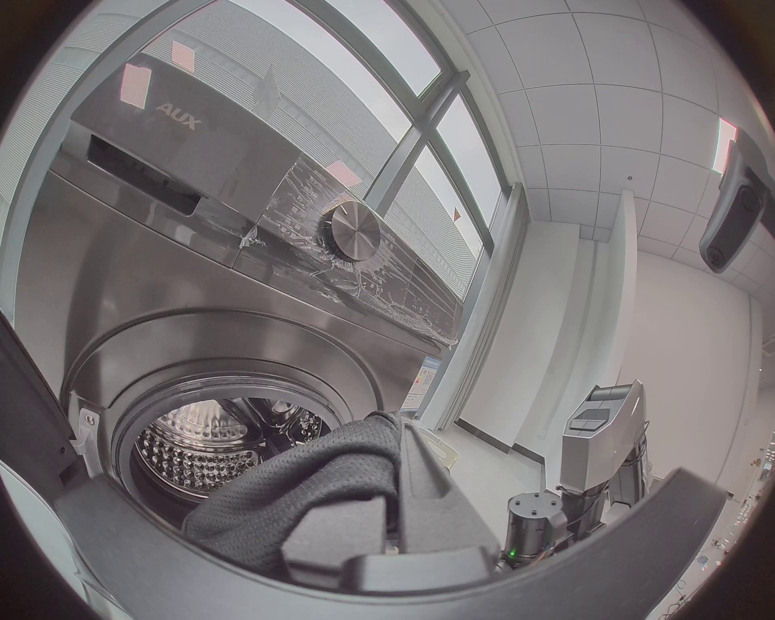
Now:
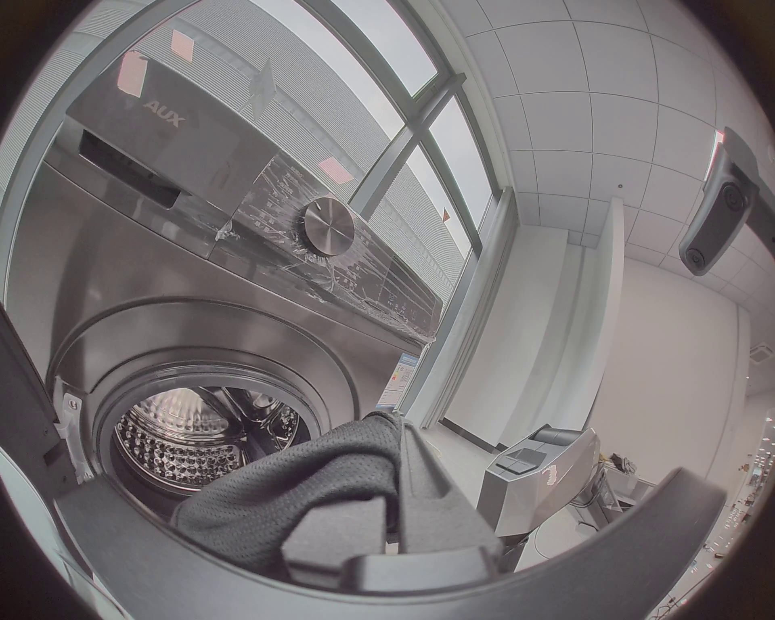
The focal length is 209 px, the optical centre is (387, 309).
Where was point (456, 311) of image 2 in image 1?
[470, 311]
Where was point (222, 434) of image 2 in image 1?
[240, 440]
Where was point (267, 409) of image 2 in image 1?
[285, 415]
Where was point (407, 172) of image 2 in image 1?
[415, 173]
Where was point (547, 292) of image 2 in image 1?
[560, 288]
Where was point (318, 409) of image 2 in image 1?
[344, 415]
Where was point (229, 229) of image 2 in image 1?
[254, 235]
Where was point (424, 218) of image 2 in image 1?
[434, 219]
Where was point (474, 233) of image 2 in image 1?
[485, 231]
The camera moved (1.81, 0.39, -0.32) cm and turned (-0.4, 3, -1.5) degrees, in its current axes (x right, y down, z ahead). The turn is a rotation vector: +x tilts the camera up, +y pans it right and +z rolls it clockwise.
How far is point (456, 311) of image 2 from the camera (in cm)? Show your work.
Match in image 1: (470, 311)
Lens distortion: small
With the camera's turn undone = (470, 311) rotated by (0.4, -3, 1.5) degrees = (458, 312)
Parallax in x = 458 - 456 = 2 px, too small to triangulate
Depth: about 199.0 cm
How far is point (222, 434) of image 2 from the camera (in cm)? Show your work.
Match in image 1: (240, 440)
Lens distortion: too large to triangulate
Depth: about 41.1 cm
